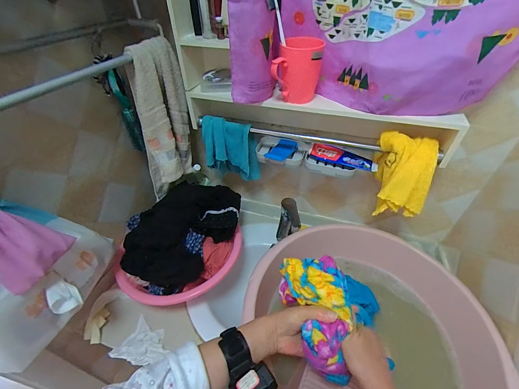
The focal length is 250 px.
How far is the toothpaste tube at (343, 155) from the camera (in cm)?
63.1
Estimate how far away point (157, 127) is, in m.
0.586
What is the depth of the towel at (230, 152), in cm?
69.6
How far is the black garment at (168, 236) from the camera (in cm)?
68.2
